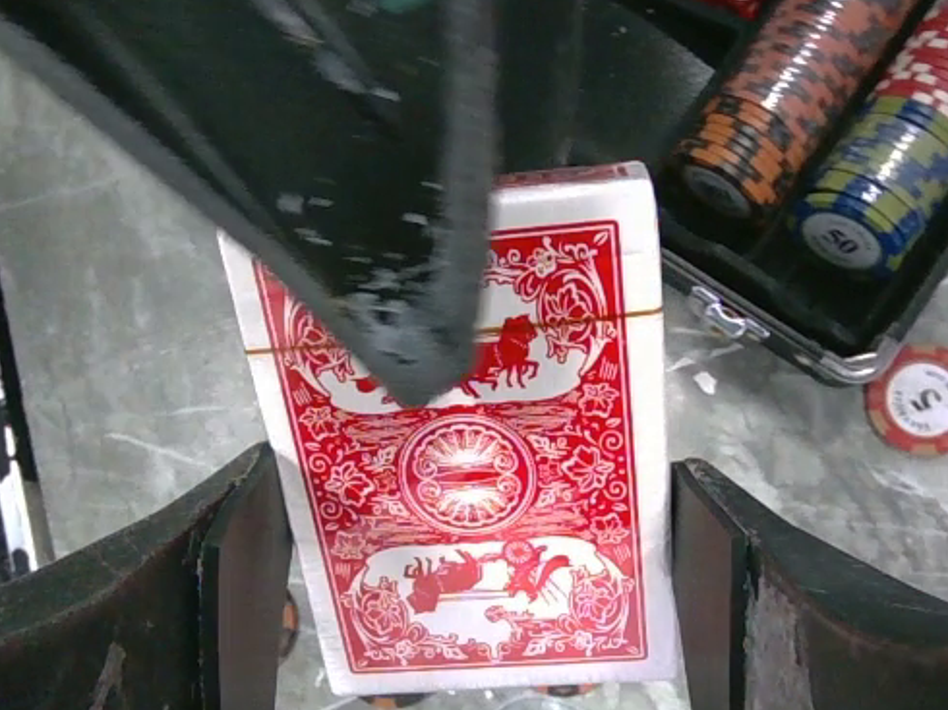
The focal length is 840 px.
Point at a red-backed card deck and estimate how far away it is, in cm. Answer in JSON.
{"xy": [474, 503], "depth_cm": 13.7}
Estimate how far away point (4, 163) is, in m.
0.34
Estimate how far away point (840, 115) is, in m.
0.28
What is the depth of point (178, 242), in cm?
33.2
